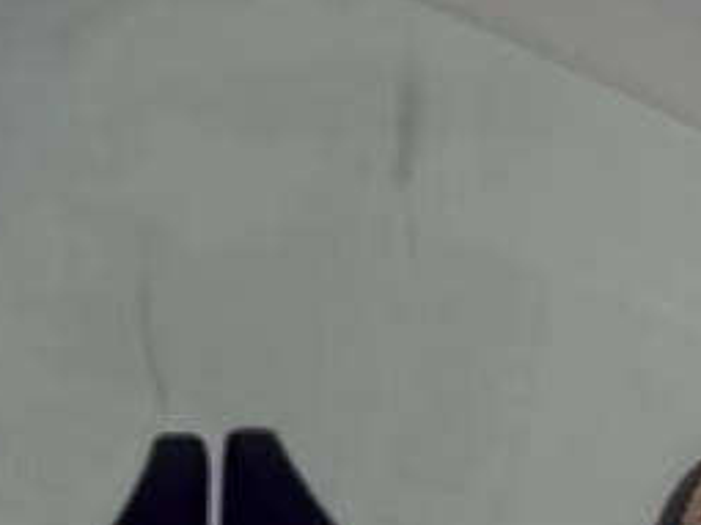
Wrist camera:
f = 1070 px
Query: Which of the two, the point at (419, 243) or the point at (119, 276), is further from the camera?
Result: The point at (419, 243).
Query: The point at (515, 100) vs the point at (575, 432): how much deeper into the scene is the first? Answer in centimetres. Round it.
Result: 19 cm.
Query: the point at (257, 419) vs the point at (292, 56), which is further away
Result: The point at (292, 56).
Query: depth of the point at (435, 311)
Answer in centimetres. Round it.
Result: 46 cm.
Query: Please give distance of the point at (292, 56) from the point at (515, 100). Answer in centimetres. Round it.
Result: 14 cm.
